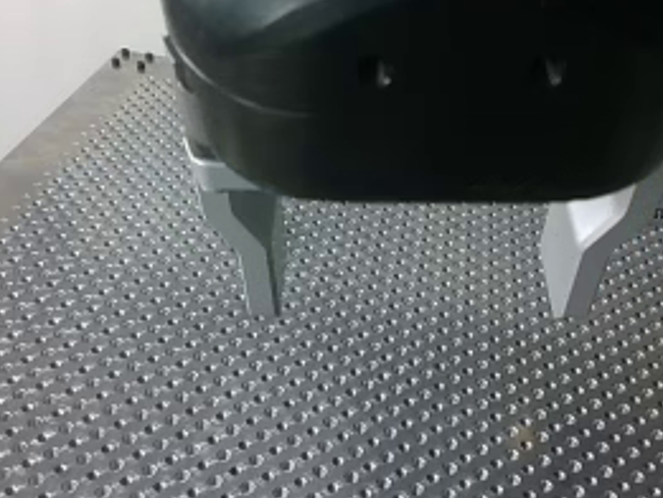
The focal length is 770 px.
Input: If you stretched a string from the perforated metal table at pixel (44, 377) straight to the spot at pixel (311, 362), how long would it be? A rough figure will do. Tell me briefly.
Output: Estimated: 7 inches.
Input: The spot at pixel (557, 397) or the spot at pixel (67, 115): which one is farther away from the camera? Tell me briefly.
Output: Looks like the spot at pixel (67, 115).
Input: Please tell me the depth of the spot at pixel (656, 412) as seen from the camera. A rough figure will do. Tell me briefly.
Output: Close to 21 inches.
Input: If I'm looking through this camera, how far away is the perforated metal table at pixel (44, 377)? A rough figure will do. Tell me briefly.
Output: Roughly 21 inches.
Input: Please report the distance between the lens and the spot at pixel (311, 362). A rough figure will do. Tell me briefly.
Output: 22 inches.
